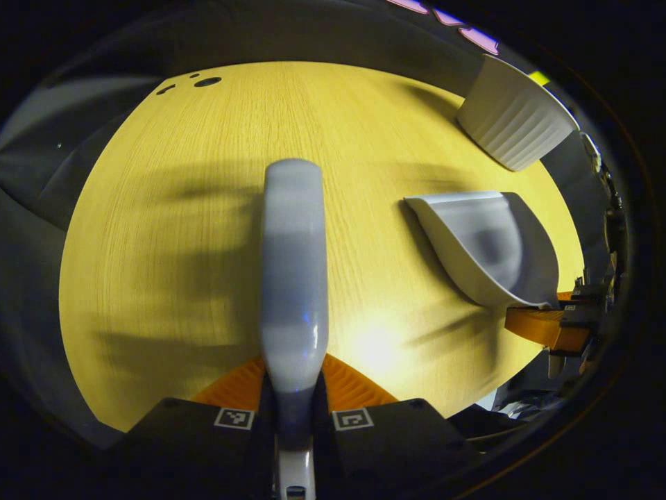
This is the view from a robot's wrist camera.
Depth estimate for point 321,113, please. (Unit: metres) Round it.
0.24 metres
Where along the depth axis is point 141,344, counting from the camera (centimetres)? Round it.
12 centimetres
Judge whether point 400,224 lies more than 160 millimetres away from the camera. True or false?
true
